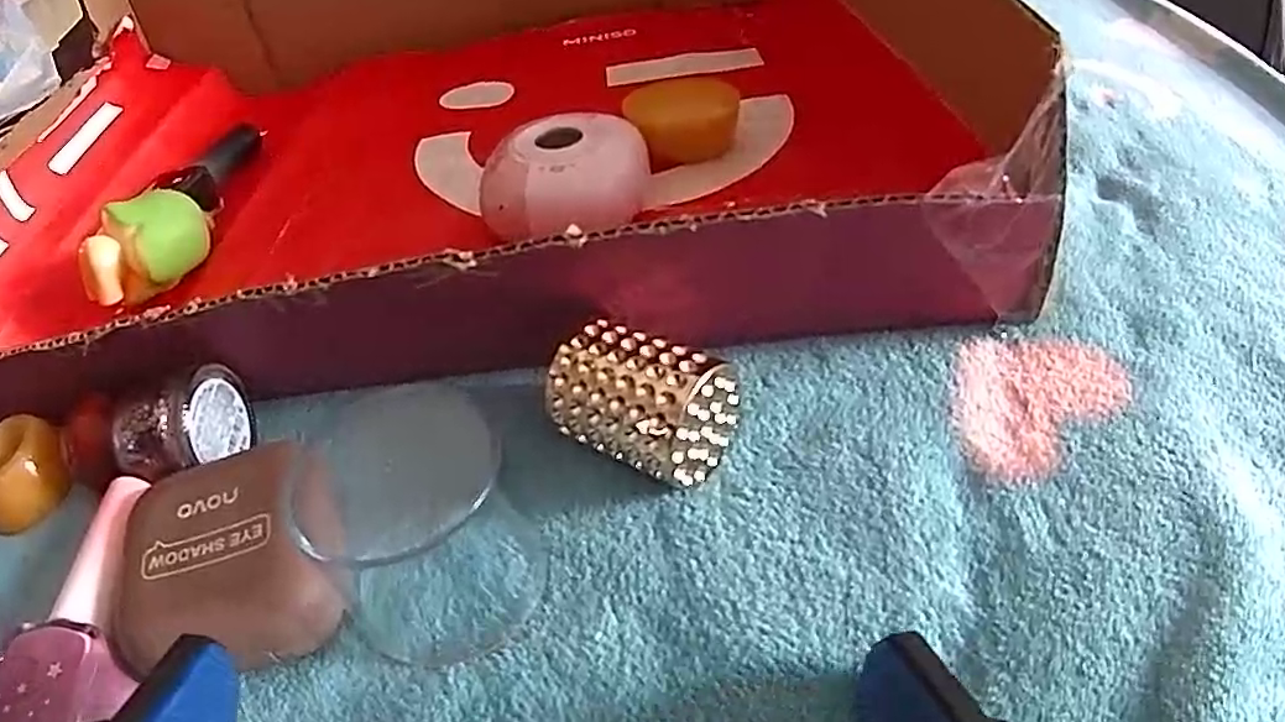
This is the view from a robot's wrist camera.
I'd like the distance from the camera to the gold studded cylinder. No need to be exact. Tell me briefly.
The camera is separated from the gold studded cylinder by 5 inches.
To pick up the gold studded cylinder, how wide is it across? No need to be exact. Tell me briefly.
A grasp on the gold studded cylinder requires a jaw opening of about 1 inch.
